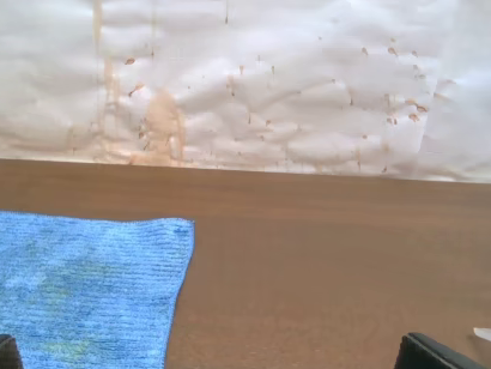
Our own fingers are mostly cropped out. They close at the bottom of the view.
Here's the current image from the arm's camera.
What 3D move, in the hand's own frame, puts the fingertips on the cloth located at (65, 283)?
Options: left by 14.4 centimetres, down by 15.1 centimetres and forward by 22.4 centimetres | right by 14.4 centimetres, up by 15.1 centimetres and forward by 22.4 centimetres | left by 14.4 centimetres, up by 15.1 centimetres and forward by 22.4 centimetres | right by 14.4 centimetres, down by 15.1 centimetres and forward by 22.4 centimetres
left by 14.4 centimetres, down by 15.1 centimetres and forward by 22.4 centimetres
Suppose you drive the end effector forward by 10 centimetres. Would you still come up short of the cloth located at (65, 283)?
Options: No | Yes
Yes
